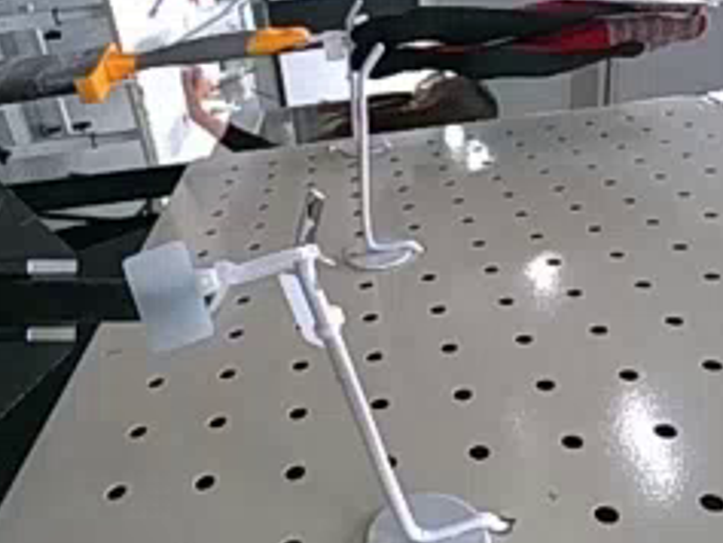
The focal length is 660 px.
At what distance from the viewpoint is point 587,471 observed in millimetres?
195

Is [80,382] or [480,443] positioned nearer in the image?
[480,443]

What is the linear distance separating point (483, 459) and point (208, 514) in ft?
0.281

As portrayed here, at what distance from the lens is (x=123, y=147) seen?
60.89 inches

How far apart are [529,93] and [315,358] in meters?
4.864

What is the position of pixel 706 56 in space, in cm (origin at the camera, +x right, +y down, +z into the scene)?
(154.7, -96.7, 305.3)

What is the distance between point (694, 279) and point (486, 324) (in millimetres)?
93

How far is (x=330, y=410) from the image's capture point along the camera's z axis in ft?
0.764

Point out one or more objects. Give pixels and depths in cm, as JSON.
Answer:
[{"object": "hook", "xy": [361, 404], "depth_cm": 15.6}]

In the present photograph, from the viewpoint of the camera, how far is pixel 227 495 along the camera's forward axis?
0.201 meters

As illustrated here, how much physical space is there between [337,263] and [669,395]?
0.167 metres

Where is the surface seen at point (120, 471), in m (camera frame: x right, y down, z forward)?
(-0.081, 0.067, 0.217)

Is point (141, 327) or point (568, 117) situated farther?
point (568, 117)

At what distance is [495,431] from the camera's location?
214 millimetres

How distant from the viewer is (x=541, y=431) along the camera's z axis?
0.212 metres

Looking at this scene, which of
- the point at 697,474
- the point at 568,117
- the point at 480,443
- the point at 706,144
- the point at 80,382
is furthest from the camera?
the point at 568,117

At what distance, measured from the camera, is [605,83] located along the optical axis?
3.918 metres

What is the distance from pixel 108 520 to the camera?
0.198m
